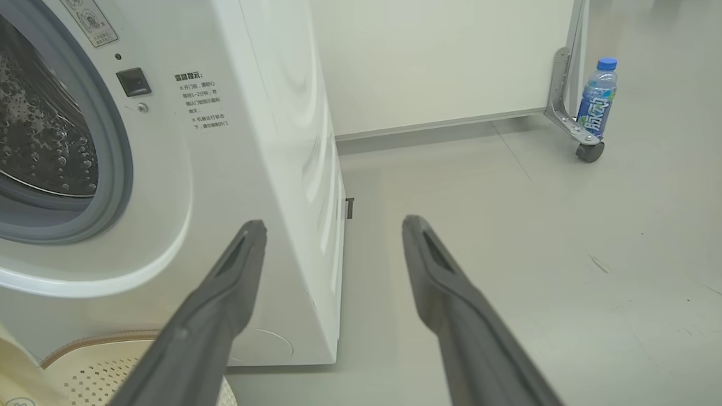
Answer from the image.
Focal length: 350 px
How far does the camera sit from point [342, 71]?
(a) 299.3cm (b) 127.2cm (c) 195.1cm (d) 82.9cm
d
How far back from the lens is point [600, 301]?
(a) 268.4cm (b) 59.5cm (c) 570.1cm (d) 126.3cm
b
Tell me how far into the scene point [85, 59] sits, measured from the camera.
(a) 25.9cm (b) 43.2cm
a
What's the range from the camera to the bottle at [597, 100]?
(a) 170.3cm (b) 85.8cm (c) 120.9cm (d) 60.9cm
b
Checking: how far is point [114, 187] from my camera right now?
(a) 33.8cm (b) 64.1cm
a
Please tell me the depth of point [316, 256] as seen from the camera.
(a) 46.4cm (b) 79.4cm
a
Of point [38, 161] and point [402, 142], which lies nearer to the camera?
(a) point [38, 161] (b) point [402, 142]
a
